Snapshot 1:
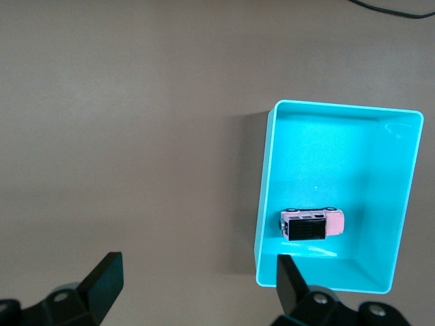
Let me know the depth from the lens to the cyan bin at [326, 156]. roughly 20.8 in
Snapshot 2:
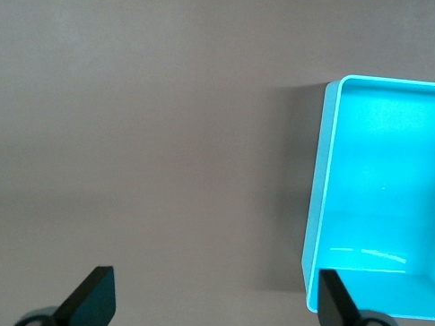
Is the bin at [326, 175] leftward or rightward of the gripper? right
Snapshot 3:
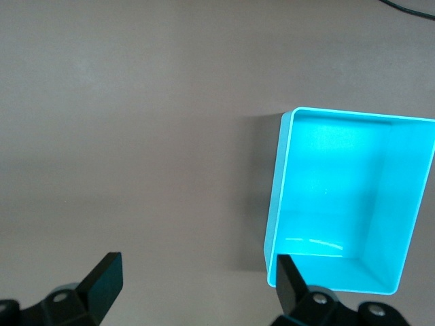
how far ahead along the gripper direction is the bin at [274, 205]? roughly 12.2 in
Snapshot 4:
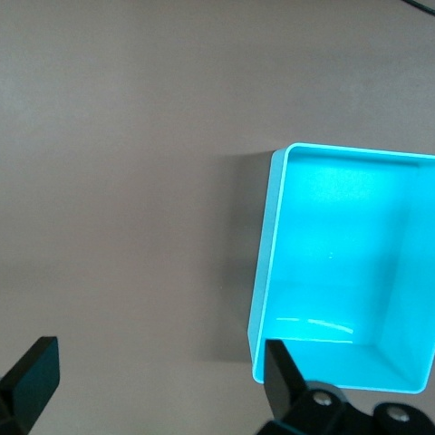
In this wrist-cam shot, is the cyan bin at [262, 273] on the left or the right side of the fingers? right
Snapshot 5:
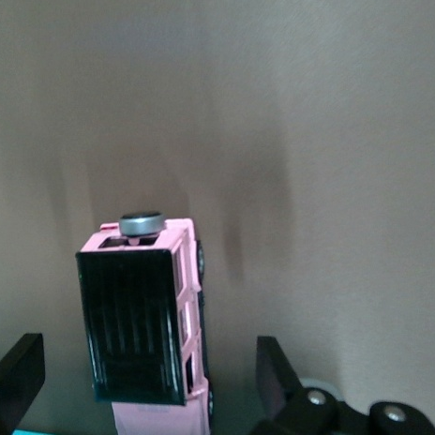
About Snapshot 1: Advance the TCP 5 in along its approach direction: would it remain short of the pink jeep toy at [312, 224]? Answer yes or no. yes
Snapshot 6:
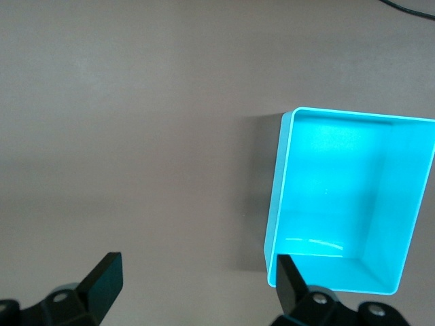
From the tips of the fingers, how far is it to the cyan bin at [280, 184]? roughly 12.0 in
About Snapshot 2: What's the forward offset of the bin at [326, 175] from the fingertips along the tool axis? roughly 10.3 in
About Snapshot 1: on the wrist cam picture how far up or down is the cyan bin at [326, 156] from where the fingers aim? up: 1.3 in
